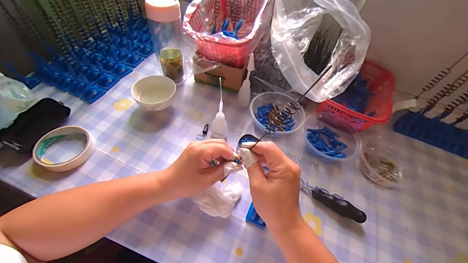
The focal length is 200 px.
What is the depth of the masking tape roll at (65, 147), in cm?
37.2
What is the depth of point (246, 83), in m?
0.439
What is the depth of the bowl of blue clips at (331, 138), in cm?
42.8
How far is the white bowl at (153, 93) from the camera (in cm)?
44.4
